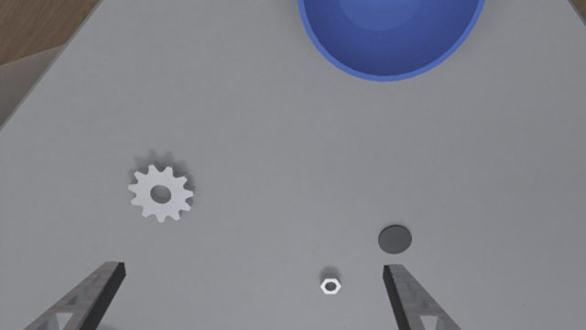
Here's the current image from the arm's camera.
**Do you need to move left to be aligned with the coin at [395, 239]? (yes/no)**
no

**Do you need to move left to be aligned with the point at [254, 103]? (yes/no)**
yes

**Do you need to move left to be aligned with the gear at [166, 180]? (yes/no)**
yes

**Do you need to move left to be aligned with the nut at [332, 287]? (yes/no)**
no

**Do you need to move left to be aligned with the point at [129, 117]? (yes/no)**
yes

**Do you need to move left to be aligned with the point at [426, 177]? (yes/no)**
no

